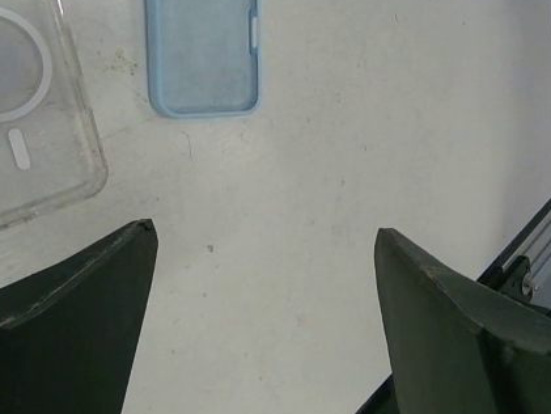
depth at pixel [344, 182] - 42 centimetres.
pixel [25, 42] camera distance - 25 centimetres.
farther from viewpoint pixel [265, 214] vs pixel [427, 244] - Pixel [427, 244].
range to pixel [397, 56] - 44 centimetres.
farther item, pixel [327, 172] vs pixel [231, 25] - Pixel [327, 172].
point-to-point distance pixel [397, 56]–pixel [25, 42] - 30 centimetres.
